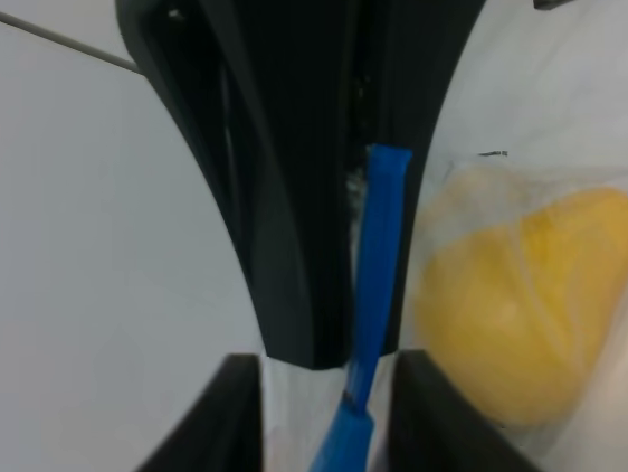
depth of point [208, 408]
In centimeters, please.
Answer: 9.9 cm
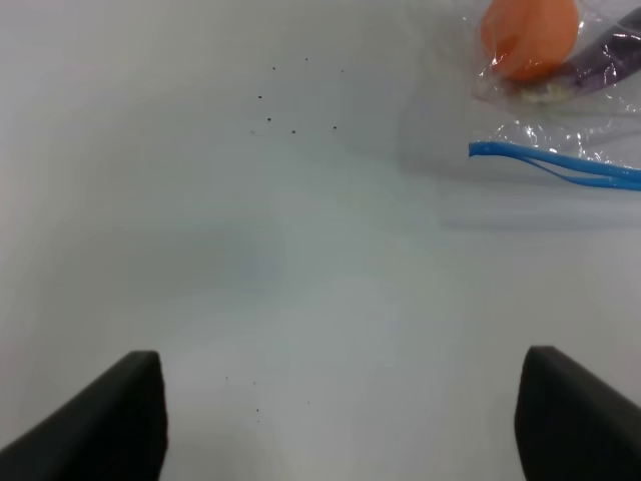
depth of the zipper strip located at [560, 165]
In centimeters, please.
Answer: 41.1 cm
